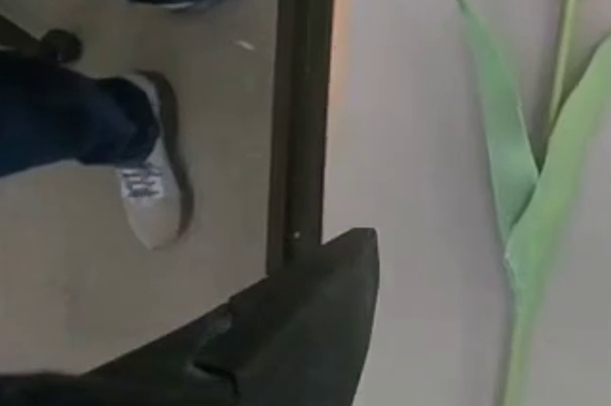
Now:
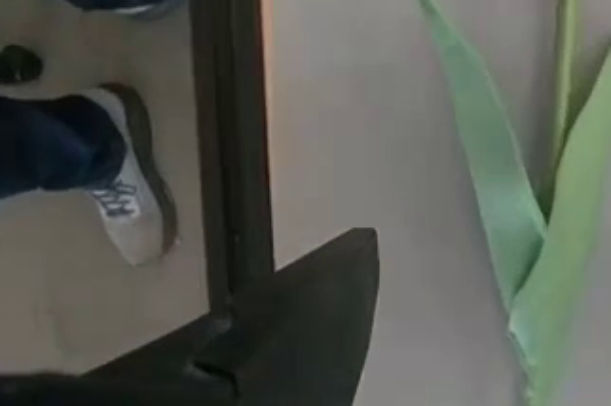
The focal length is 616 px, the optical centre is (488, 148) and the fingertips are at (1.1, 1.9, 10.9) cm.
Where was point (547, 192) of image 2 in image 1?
[542, 152]
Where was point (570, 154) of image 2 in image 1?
[562, 123]
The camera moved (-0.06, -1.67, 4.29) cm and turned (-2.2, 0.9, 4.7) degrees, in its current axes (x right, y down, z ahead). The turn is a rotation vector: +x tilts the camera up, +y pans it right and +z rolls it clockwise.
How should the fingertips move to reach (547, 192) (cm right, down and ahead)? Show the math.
In image 1: (542, 152)
Lens distortion: small
Without the rotation = (542, 152) rotated by (2.2, -0.9, -4.7) degrees = (531, 124)
Shift in y = 124 − 192 = -68 px
Pixels from centre = 124 − 148 = -24 px
Depth = (focal length × move down − pixels from centre × move ahead) / shift = (616 × (-1.67) − (-24) × 4.29) / (-68) = (-1028.72 − (-102.96)) / (-68) = -925.76 / (-68) = 13.6 cm
Right of the camera = (x − centre x) × depth / focal length = (547 − 488) × 13.6 / 616 = 1.3 cm
Down from the camera = (y − centre y) × depth / focal length = (192 − 148) × 13.6 / 616 = 1.0 cm
Offset = (right, down, depth) − fingertips = (1.3, 1.0, 13.6) − (1.1, 1.9, 10.9) = (0.2, -0.9, 2.7) cm
Would closing now pinch that exact spot? no
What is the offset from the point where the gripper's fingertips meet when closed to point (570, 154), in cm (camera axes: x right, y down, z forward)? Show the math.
In image 1: (562, 123)
Lens distortion: small
Without the rotation = (562, 123) rotated by (2.2, -0.9, -4.7) degrees = (549, 94)
Shift in y = 94 − 154 = -60 px
Pixels from centre = 94 − 148 = -54 px
Depth = (focal length × move down − pixels from centre × move ahead) / shift = (616 × (-1.67) − (-54) × 4.29) / (-60) = (-1028.72 − (-231.66)) / (-60) = -797.06 / (-60) = 13.3 cm
Right of the camera = (x − centre x) × depth / focal length = (570 − 488) × 13.3 / 616 = 1.8 cm
Down from the camera = (y − centre y) × depth / focal length = (154 − 148) × 13.3 / 616 = 0.1 cm
Offset = (right, down, depth) − fingertips = (1.8, 0.1, 13.3) − (1.1, 1.9, 10.9) = (0.7, -1.8, 2.4) cm
Would closing now pinch that exact spot? no
